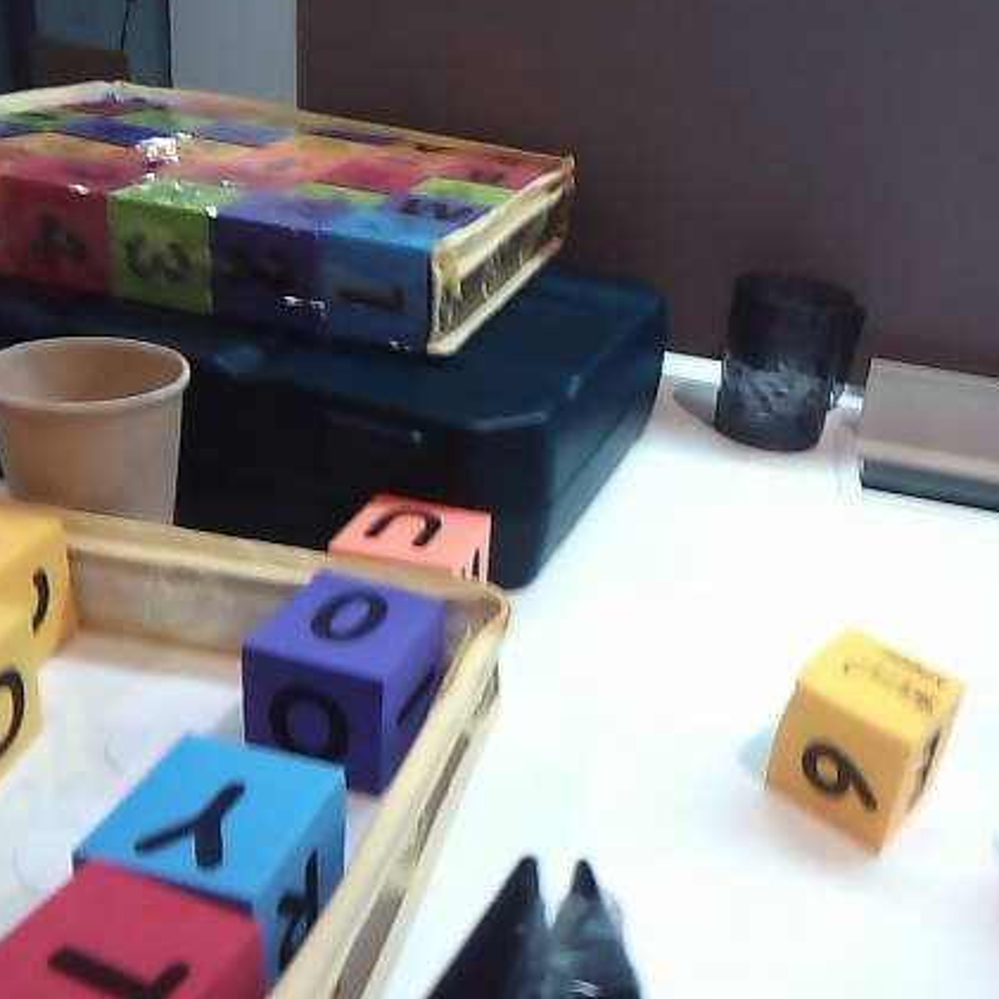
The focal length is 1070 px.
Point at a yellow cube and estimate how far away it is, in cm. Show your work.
Position in the image: (862, 734)
Edge pixels: (820, 817), (901, 654)
Size in the image = √((901 - 820)² + (817 - 654)²) = 182 px
Physical size ≈ 6.7 cm
Distance = focal length × physical size / size in the image = 1070 × 6.7 / 182 = 39.4 cm
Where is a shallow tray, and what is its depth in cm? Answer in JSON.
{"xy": [411, 810], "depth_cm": 30.6}
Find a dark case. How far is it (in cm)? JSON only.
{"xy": [435, 406], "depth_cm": 46.1}
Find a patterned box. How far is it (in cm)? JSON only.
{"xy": [236, 193], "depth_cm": 53.1}
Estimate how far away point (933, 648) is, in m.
0.51
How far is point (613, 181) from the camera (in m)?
0.73
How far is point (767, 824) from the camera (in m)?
0.39
